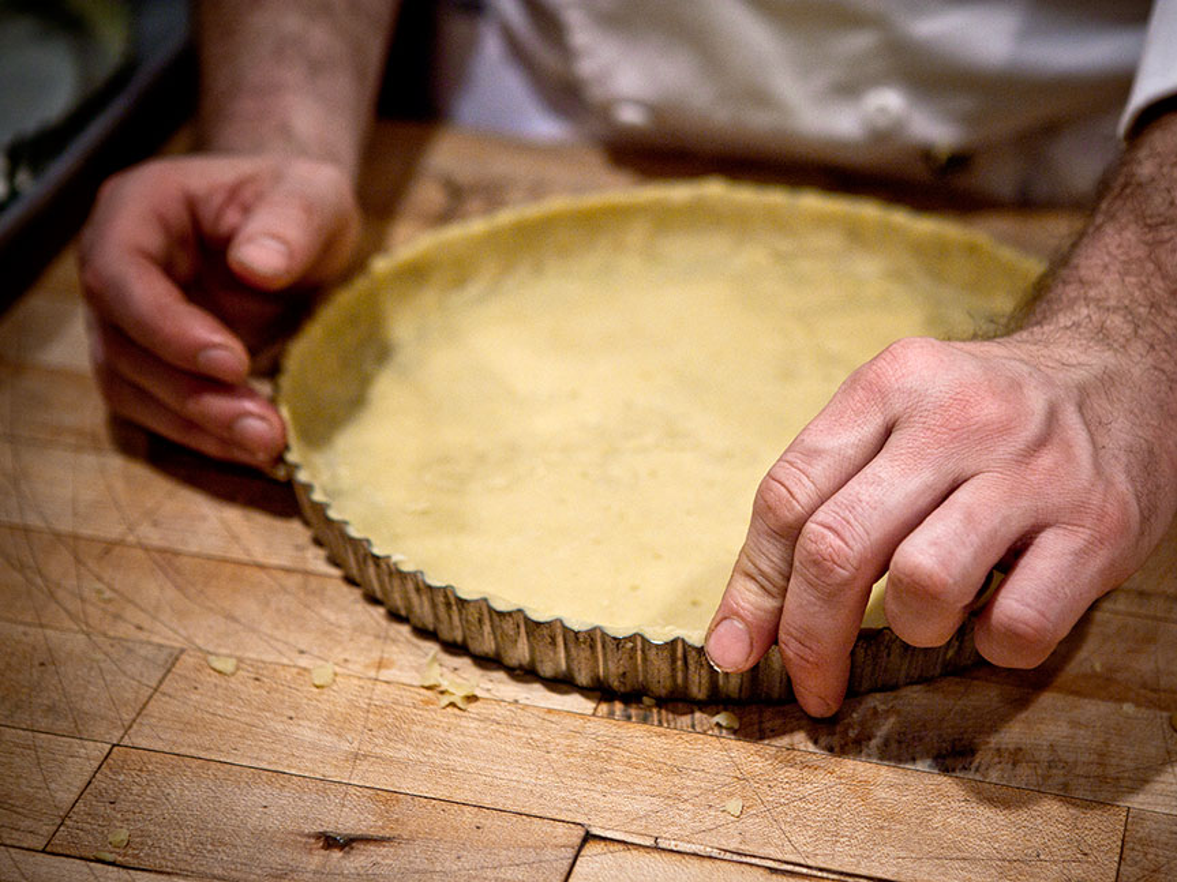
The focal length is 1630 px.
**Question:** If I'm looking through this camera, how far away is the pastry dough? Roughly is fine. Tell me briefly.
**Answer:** Around 54 cm.

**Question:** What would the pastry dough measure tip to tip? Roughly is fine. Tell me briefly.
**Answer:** Estimated 24 cm.

